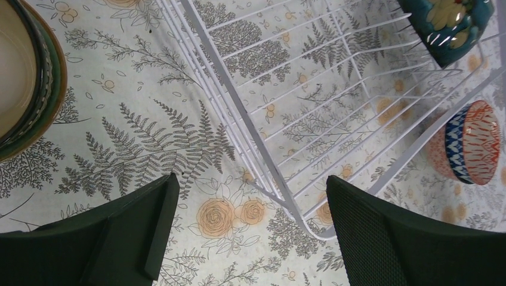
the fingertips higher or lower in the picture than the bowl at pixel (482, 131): Lower.
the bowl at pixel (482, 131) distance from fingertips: 15.4 inches.
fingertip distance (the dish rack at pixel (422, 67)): 16.7 inches.
